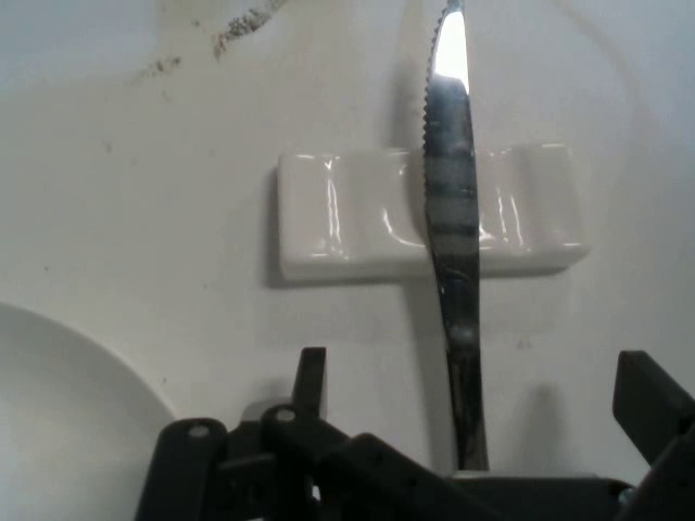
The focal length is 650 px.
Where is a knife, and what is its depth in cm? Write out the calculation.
Pixel: (450, 152)
Edges: (429, 237), (478, 234)
Size in pixels = √((478 − 429)² + (237 − 234)²) = 49 px
Real size ≈ 1.5 cm
Depth = focal length × real size / size in pixels = 650 × 1.5 / 49 = 19.9 cm
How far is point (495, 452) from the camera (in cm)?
20.7
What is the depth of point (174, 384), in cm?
20.6
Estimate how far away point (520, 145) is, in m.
0.215
